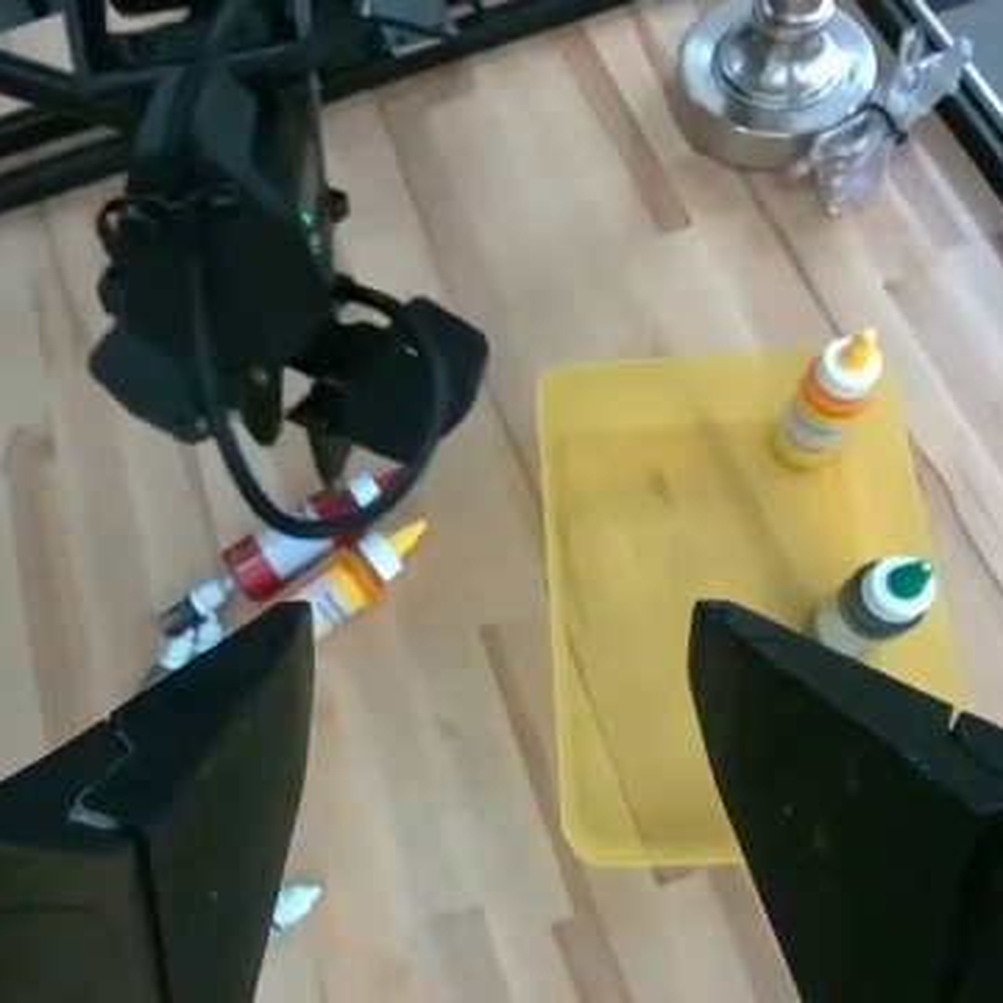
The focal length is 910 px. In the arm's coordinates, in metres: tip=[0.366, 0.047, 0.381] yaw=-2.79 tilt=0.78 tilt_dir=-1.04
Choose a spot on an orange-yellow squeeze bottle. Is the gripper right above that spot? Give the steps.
Orange-yellow squeeze bottle: at (840, 377)
Where the gripper would land: (588, 826)
Error right in the picture ≈ 0.136 m
Error up in the picture ≈ 0.199 m
Picture right, in the arm's axes = (cos(yaw), sin(yaw)) = (cos(-2.79), sin(-2.79)) = (-0.939, -0.344)
Picture up, in the arm's axes = (-sin(yaw), cos(yaw)) = (0.344, -0.939)
Move = error right × picture right + error up × picture up = 0.136 × (-0.939, -0.344) + 0.199 × (0.344, -0.939) = (-0.059, -0.234) m
Goal = tip + move = (0.366, 0.047) + (-0.059, -0.234) = (0.307, -0.187) m
Distance to move = √((-0.059)² + (-0.234)²) = 0.241 m
Lined up (within 0.02 m)? 0.241 ≥ 0.02, so no
